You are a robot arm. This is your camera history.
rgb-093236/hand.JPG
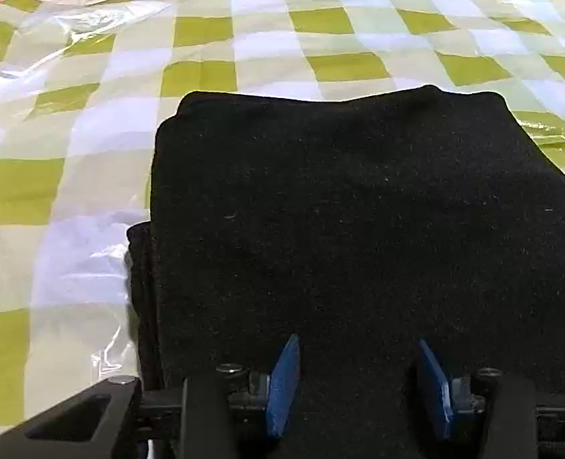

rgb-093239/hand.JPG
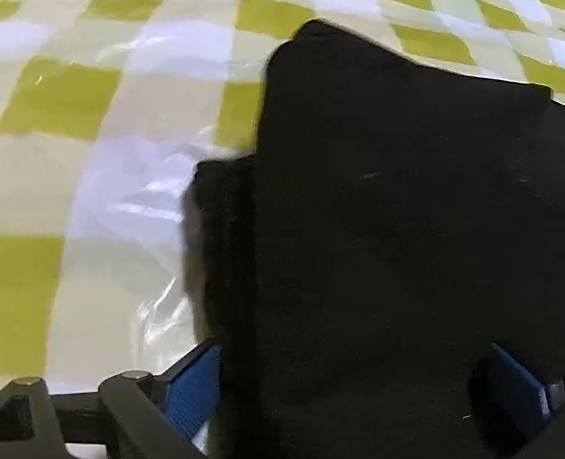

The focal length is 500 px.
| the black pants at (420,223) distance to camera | 16 cm |
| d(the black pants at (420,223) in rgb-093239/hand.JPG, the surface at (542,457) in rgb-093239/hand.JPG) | 10 cm |
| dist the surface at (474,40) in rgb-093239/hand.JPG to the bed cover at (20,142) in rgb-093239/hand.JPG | 33 cm |
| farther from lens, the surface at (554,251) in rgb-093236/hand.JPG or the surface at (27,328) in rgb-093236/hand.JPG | the surface at (27,328) in rgb-093236/hand.JPG |
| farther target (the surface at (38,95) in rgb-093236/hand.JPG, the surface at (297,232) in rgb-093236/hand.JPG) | the surface at (38,95) in rgb-093236/hand.JPG |
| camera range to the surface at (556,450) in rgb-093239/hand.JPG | 6 cm |
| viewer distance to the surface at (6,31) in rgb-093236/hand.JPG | 40 cm |
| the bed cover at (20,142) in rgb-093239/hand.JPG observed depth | 21 cm |
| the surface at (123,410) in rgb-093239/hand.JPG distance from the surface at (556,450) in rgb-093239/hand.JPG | 7 cm |
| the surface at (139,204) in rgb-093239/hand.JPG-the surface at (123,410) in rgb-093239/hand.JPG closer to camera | the surface at (123,410) in rgb-093239/hand.JPG |
